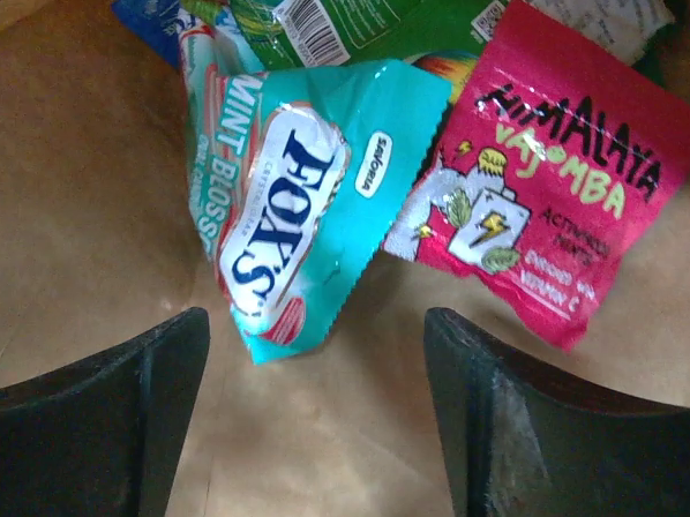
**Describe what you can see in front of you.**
Several shiny packets are gathered on a brown surface, including one teal and one pink-red, with green and blue packaging behind them. Your two dark gripper fingers reach in from the bottom of the view, with nothing held between them.

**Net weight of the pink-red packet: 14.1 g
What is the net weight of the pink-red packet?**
The pink-red packet has a net weight of 14.1 g.

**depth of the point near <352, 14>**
About 18.3 centimetres

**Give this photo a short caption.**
Colourful candy packets lie on a brown surface in front of two dark gripper fingers.

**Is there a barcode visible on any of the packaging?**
Yes, on the green packaging.

